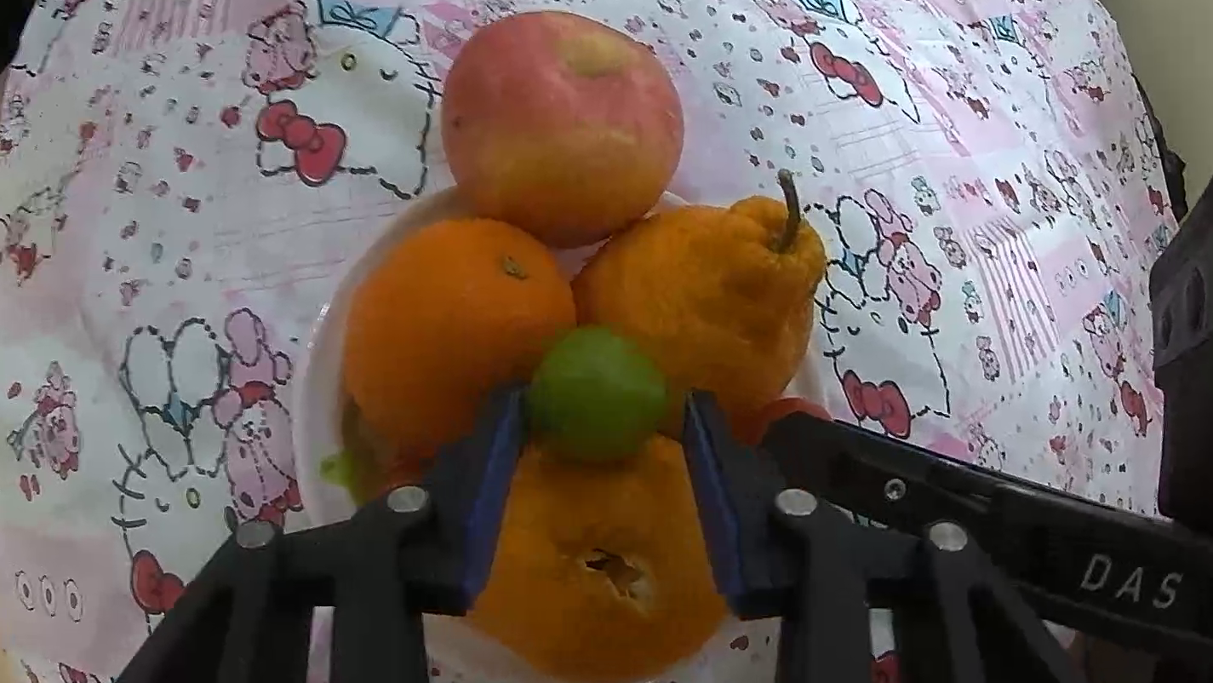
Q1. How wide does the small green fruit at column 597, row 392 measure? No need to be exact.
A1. Around 3 cm across.

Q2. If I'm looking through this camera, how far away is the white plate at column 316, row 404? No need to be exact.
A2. The white plate at column 316, row 404 sits about 15 cm away.

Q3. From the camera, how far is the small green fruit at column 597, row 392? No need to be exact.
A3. Looks like 11 cm.

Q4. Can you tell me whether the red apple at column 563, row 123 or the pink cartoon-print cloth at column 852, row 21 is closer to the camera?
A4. The closer one is the red apple.

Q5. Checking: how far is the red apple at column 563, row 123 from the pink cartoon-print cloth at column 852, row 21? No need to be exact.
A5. About 33 cm, straight-line.

